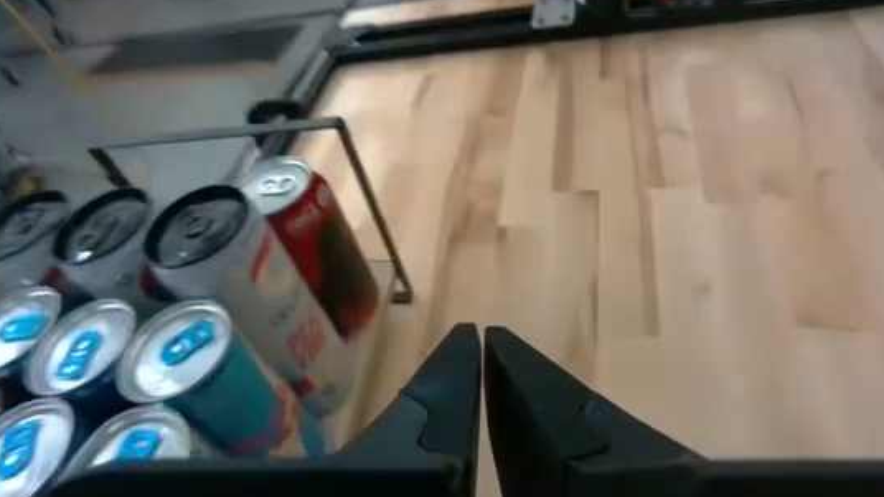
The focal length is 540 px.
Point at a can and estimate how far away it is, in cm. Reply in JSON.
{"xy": [289, 190], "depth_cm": 31.2}
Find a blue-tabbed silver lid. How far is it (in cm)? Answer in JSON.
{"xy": [84, 342], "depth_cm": 25.0}
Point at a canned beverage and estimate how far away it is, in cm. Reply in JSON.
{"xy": [216, 255], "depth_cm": 24.0}
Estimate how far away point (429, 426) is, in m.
0.06
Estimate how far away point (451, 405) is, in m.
0.07
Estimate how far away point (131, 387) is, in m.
0.23
